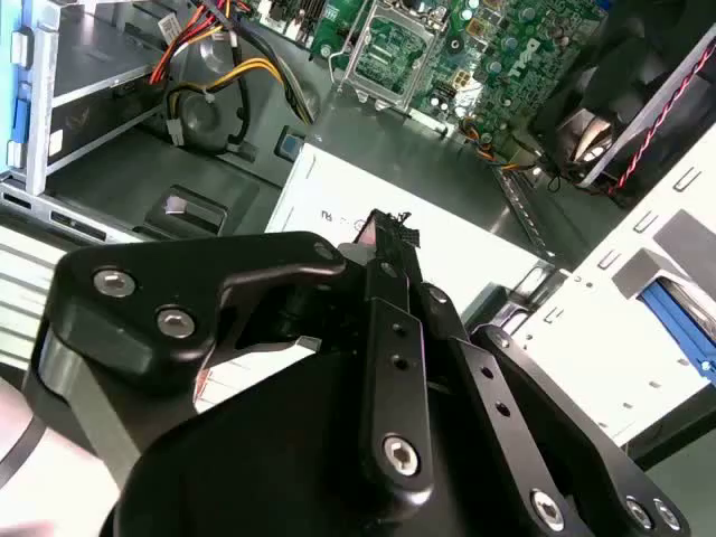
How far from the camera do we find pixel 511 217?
0.252m

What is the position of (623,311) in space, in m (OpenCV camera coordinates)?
(0.262, 0.044, 0.430)

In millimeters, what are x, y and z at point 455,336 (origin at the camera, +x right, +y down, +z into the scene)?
(24, 17, 108)

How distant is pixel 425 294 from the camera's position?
125 mm

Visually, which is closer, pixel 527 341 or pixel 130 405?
pixel 130 405

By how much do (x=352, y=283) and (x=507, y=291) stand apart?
137 millimetres

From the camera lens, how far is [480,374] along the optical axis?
0.301 ft

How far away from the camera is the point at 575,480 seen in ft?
0.290

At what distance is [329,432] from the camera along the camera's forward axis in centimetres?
7.2

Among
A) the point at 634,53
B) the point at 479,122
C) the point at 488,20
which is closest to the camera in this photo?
the point at 634,53

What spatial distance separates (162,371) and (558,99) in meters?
0.264

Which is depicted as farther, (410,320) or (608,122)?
(608,122)

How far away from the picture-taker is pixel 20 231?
0.705 feet

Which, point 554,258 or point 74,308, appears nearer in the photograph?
point 74,308

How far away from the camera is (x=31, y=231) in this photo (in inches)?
8.49

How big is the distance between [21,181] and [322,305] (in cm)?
18.6

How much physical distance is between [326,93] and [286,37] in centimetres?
4.6

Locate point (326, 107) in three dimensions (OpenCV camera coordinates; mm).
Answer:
(-17, -90, 251)

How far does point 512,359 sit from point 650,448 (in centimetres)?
207.7

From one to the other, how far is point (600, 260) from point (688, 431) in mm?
1946

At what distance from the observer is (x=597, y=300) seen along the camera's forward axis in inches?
16.67

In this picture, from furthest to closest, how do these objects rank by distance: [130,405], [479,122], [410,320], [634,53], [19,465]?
[19,465] → [479,122] → [634,53] → [410,320] → [130,405]

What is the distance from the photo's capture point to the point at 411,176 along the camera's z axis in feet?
0.741
